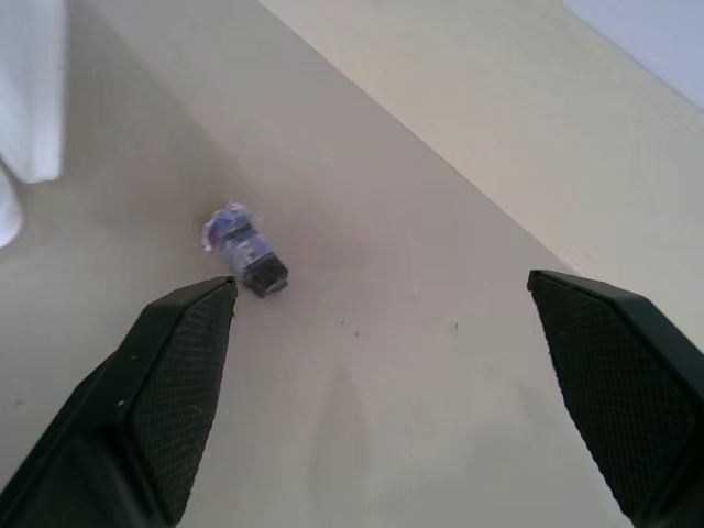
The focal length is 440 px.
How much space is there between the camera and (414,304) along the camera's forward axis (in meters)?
0.218

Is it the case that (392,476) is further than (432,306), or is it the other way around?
(432,306)

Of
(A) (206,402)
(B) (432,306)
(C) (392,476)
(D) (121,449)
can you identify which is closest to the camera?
(D) (121,449)

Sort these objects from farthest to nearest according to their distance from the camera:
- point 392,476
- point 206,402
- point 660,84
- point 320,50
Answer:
point 660,84 → point 320,50 → point 392,476 → point 206,402

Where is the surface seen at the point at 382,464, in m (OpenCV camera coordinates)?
(0.014, 0.079, 0.169)

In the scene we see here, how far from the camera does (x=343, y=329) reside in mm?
198

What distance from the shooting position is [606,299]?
0.246ft

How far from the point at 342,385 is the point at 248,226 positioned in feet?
0.262

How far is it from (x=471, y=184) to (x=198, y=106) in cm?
18.3

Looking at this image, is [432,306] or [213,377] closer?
[213,377]

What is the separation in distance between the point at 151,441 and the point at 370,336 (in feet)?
0.477

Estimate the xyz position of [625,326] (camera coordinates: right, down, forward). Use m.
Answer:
(0.044, 0.010, 0.069)

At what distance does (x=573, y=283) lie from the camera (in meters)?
0.086

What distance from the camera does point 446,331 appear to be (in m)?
0.214

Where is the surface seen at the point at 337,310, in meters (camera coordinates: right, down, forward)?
(-0.005, 0.022, 0.202)

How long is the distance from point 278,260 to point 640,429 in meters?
0.145

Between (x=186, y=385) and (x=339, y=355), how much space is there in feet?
0.399

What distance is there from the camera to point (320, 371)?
182 mm

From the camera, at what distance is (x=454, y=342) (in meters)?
0.211

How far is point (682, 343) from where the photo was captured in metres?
0.065

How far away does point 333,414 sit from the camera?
0.173m

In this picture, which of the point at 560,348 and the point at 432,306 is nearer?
the point at 560,348

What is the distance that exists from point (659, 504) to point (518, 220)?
255 mm
